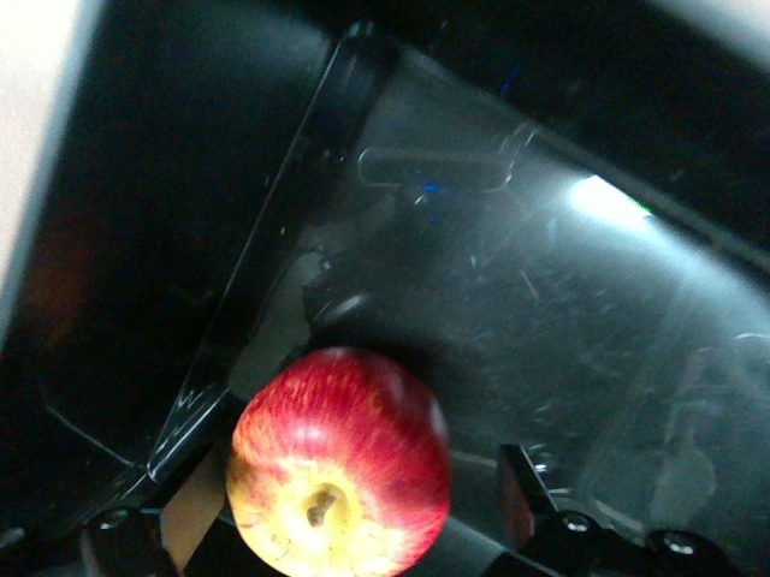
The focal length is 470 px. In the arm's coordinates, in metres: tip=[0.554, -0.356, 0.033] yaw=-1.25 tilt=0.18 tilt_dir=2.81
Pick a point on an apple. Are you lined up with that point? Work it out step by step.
Apple: at (341, 463)
Spot straight below the gripper: (359, 469)
Gap right in the image ≈ 0.001 m
Gap up in the image ≈ 0.023 m
Image right, in the arm's axes = (cos(yaw), sin(yaw)) = (cos(-1.25), sin(-1.25)) = (0.315, -0.949)
Image up, in the arm's axes = (-sin(yaw), cos(yaw)) = (0.949, 0.315)
Move = gap right × image right + gap up × image up = 0.001 × (0.315, -0.949) + 0.023 × (0.949, 0.315) = (0.022, 0.006) m
Target = tip + move = (0.554, -0.356) + (0.022, 0.006) = (0.576, -0.350) m
Distance to move = √(0.022² + 0.006²) = 0.023 m
Lined up (within 0.02 m)? 0.023 ≥ 0.02, so no
